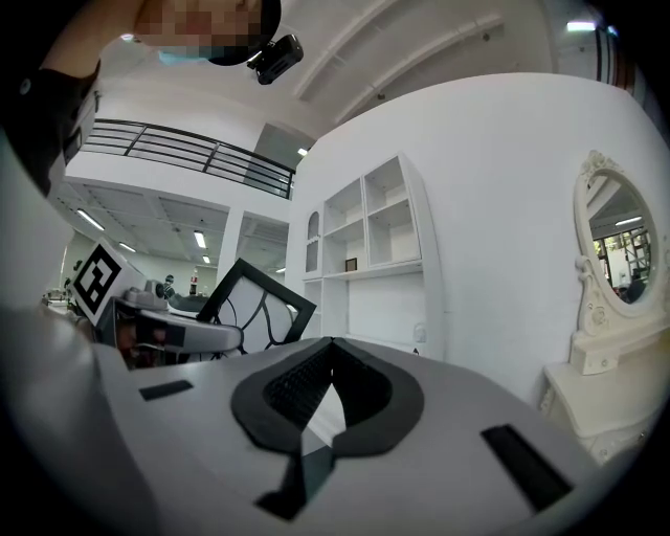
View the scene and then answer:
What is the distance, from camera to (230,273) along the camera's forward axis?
0.165 metres

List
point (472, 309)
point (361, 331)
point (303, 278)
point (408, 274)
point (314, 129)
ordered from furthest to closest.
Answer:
1. point (314, 129)
2. point (303, 278)
3. point (361, 331)
4. point (408, 274)
5. point (472, 309)

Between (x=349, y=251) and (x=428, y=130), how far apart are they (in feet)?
3.699

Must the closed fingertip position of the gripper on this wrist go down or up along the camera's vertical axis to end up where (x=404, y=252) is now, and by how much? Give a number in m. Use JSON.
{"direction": "up", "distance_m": 0.115}

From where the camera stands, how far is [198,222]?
2745 mm

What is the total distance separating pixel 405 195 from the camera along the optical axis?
3.148 feet

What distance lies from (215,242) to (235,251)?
7.789 ft

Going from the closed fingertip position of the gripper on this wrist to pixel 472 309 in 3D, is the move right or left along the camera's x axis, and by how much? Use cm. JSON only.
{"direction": "right", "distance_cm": 66.2}

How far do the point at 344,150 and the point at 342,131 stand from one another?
459mm

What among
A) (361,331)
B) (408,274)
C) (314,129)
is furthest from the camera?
(314,129)

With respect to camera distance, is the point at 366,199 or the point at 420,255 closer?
the point at 420,255

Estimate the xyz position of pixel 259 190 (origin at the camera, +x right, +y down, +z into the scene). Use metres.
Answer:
(-1.246, -1.198, 2.312)

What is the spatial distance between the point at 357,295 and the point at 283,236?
2715mm

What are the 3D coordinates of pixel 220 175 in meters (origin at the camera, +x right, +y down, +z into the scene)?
(-1.946, -1.489, 2.129)

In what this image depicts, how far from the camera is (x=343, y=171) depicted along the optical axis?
5.161ft

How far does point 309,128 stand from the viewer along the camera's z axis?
3352mm

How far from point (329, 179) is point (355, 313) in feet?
5.089

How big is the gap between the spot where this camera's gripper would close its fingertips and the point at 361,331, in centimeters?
109.2

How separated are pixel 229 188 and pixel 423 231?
2605mm

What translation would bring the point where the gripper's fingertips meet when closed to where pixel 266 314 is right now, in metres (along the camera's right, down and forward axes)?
(-0.072, 0.007, 0.063)

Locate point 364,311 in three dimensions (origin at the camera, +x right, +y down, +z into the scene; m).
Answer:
(0.214, 0.350, 1.097)

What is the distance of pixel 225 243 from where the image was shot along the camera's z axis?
1.898 metres

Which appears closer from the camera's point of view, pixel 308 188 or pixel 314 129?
pixel 308 188

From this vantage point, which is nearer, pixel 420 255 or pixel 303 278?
pixel 420 255

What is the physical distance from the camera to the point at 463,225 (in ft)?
2.228

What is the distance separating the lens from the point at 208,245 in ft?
12.069

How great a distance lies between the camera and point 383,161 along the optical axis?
0.823 metres
